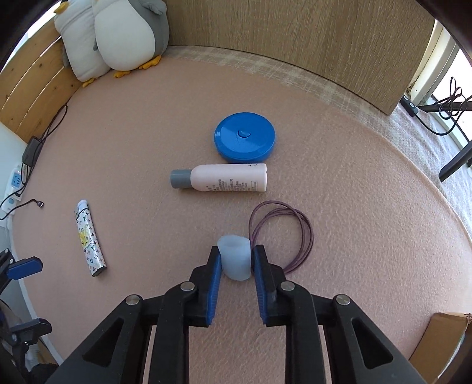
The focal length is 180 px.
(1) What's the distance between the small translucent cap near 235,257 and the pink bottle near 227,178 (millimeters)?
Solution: 53
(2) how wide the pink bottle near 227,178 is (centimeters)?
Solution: 1.9
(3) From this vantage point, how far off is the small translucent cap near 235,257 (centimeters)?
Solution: 11.0
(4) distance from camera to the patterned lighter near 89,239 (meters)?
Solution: 0.132
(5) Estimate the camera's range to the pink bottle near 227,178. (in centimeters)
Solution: 12.3
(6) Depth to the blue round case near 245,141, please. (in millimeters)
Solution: 137
